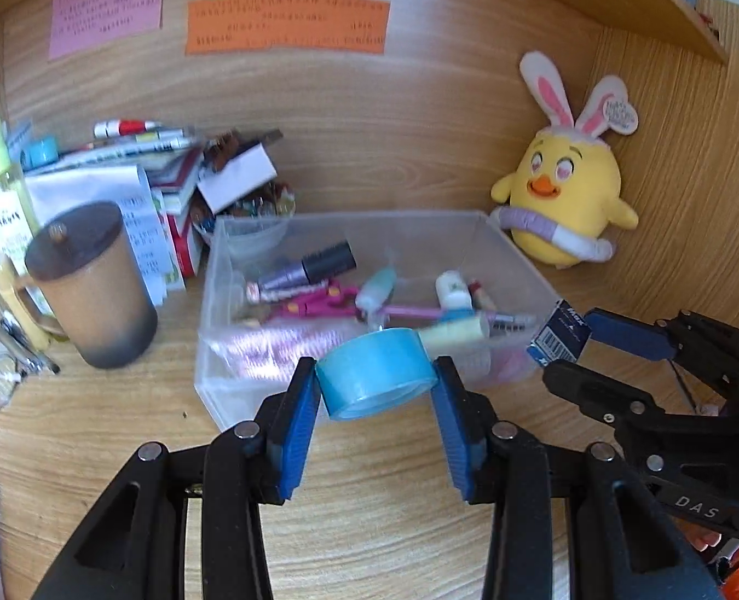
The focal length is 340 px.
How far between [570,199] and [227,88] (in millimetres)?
390

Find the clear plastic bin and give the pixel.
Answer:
(520,262)

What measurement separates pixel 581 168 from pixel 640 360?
0.759ft

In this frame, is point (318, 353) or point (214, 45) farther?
point (214, 45)

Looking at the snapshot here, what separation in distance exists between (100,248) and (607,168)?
48.4 centimetres

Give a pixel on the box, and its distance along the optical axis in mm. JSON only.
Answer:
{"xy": [561, 331], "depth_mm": 151}

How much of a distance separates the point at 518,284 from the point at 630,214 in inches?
6.61

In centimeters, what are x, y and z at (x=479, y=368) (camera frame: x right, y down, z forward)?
(7.5, 4.8, 22.1)

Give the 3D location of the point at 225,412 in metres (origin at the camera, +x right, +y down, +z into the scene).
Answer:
(-0.082, 0.065, 0.173)

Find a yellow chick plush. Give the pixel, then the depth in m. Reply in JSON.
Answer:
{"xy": [564, 197], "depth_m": 0.321}

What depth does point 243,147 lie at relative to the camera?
272mm

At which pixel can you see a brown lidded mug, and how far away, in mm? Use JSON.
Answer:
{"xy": [90, 284], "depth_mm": 166}

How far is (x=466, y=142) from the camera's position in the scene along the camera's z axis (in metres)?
0.388

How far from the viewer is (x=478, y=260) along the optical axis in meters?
0.339

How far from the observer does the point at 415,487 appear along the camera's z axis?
0.195 m

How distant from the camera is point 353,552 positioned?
0.159 m

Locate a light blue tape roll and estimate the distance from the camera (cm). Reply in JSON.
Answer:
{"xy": [375, 372], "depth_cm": 9.6}

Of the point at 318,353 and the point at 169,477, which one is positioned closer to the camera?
the point at 169,477

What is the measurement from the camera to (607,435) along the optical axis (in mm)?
224

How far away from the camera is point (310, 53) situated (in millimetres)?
272

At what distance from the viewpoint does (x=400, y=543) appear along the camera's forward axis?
0.165 meters
